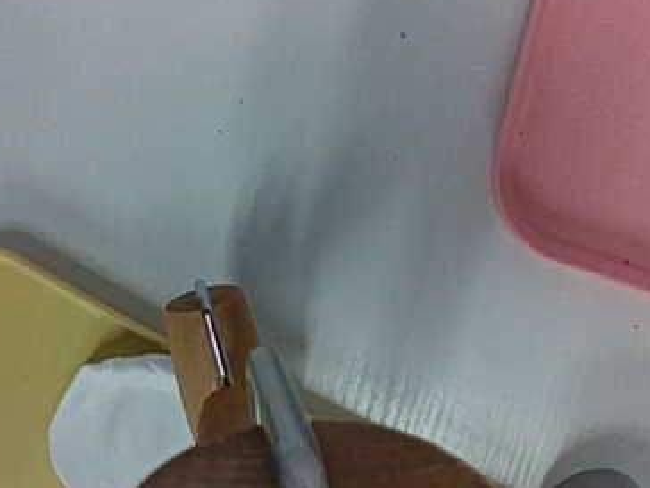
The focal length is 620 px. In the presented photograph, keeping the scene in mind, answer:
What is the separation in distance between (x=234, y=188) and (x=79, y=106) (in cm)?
8.8

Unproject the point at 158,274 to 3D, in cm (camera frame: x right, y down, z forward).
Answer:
(-7.4, 1.3, 26.8)

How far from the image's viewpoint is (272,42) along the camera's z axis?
0.265 meters

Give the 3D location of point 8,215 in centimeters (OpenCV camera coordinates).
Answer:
(-15.5, -1.5, 27.5)

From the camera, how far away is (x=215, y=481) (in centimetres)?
8.6

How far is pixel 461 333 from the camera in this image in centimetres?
25.8

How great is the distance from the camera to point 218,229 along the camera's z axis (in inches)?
10.50

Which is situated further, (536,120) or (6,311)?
(6,311)

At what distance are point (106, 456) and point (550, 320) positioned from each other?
211mm

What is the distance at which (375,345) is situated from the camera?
0.262 metres

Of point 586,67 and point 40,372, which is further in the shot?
point 40,372

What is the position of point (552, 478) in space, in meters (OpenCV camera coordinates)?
(0.103, 0.106, 0.253)

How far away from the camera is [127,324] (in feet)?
0.874

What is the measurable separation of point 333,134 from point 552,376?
14.2 centimetres

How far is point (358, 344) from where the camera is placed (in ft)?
0.860

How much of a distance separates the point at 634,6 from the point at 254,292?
0.212 meters

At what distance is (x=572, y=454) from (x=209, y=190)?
0.201m

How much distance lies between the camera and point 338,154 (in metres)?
0.263

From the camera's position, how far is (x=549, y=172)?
0.803 feet

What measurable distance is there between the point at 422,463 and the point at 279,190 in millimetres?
187
